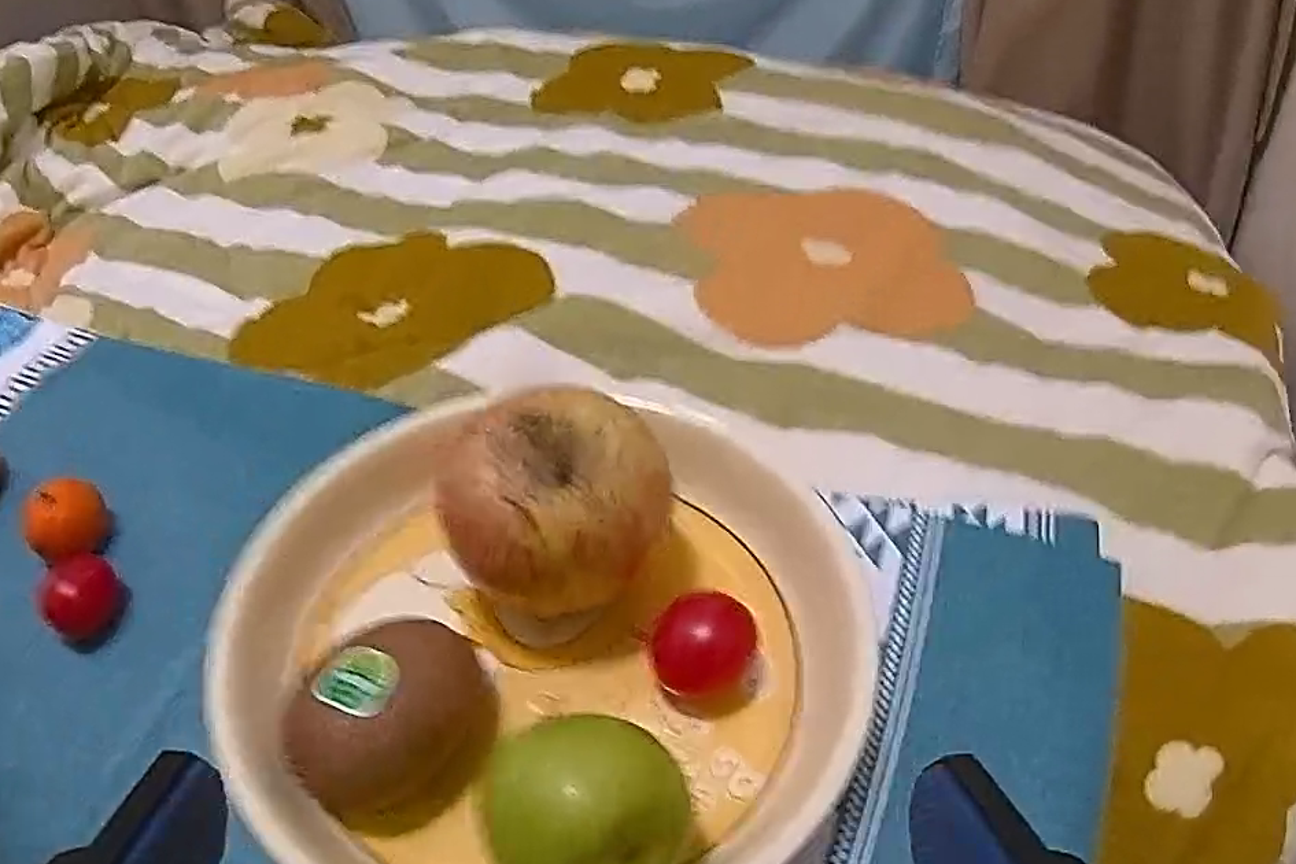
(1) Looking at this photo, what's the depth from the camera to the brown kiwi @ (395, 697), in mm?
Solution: 220 millimeters
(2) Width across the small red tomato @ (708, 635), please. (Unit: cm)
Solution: 3.1 centimeters
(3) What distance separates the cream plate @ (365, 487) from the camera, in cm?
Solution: 29.7 centimeters
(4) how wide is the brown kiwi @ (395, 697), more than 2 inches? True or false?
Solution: true
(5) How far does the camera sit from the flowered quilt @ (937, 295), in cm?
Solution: 68.4 centimeters
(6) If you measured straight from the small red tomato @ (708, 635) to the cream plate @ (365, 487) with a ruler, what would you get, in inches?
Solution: 5.3 inches
